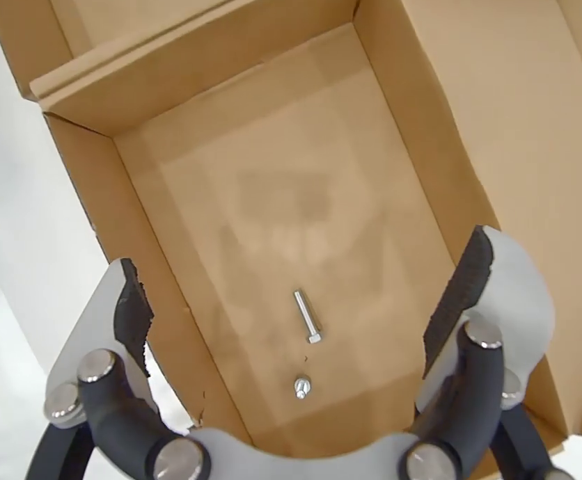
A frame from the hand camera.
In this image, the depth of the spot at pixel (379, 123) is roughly 24.6 cm.
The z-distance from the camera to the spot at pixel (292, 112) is 25.0 cm.
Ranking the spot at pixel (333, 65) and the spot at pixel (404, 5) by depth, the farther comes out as the spot at pixel (333, 65).
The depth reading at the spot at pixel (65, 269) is 27.5 cm.
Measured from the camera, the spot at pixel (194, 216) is 26.2 cm away.
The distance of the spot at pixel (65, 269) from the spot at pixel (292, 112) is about 21.7 cm.
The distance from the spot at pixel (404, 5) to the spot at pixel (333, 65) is 7.3 cm.
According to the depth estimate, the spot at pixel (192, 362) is 24.1 cm from the camera.
